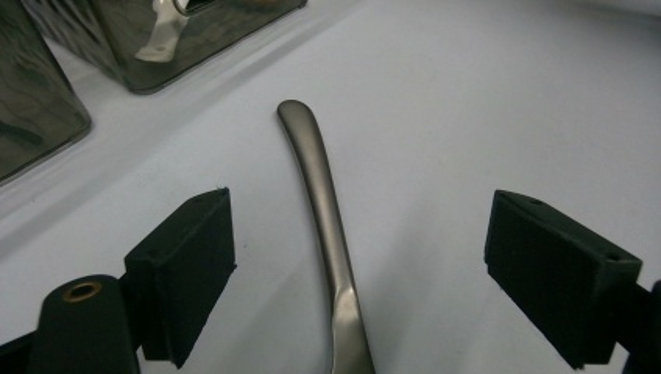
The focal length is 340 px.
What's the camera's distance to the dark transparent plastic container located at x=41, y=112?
13.8 cm
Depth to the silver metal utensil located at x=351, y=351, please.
11.5 cm
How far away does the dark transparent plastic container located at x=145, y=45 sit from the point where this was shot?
16.3 cm
